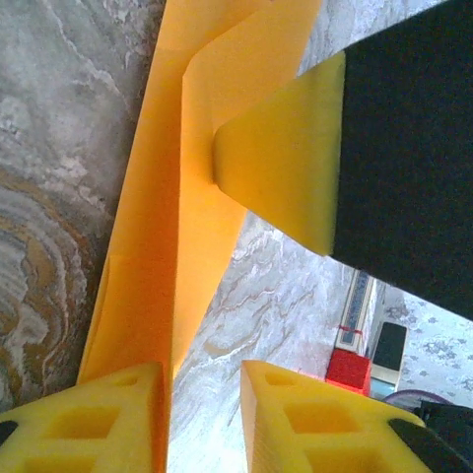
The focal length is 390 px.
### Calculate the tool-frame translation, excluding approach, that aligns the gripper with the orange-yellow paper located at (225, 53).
0.7 cm to the right, 7.2 cm up

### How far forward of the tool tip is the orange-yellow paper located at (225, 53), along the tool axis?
Approximately 4.9 cm

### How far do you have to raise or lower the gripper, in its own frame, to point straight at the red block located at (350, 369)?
16.5 cm down

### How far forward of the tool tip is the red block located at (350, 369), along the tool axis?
Approximately 17.4 cm

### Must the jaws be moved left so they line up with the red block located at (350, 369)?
No

